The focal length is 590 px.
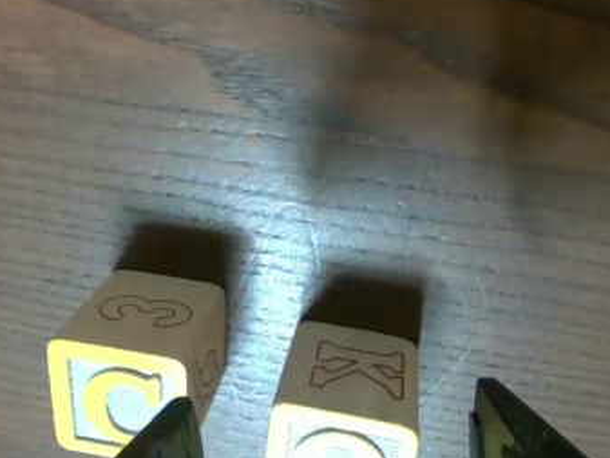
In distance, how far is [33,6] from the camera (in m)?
0.124

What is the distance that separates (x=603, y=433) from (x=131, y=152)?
13.3 cm

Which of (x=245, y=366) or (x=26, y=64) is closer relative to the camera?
(x=26, y=64)

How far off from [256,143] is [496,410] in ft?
0.244

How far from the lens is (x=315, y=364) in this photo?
0.129m

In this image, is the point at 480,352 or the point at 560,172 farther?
the point at 480,352

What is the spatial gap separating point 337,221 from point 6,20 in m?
0.083

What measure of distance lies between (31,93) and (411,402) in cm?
10.7

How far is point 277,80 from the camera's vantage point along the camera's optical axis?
0.400 ft

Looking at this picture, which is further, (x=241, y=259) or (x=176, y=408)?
(x=241, y=259)

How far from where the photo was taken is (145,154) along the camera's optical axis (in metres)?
0.133

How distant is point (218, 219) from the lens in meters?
0.137

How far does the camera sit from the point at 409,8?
112 millimetres

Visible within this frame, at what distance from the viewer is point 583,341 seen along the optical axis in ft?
0.443

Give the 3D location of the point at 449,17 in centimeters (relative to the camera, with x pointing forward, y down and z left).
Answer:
(11.2, -4.1, -2.8)

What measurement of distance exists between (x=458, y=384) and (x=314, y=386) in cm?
4.3

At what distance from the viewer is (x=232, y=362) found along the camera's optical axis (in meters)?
0.153

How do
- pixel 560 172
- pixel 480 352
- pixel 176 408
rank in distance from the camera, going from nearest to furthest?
pixel 176 408 < pixel 560 172 < pixel 480 352

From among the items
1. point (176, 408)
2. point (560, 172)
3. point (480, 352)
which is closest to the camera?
point (176, 408)

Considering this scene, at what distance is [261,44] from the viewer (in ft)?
0.392

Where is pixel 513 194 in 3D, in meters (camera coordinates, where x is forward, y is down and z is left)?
(0.124, -0.007, -0.044)

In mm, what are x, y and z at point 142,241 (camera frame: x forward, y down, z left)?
(143, 3, 39)

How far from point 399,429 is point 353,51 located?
0.076m
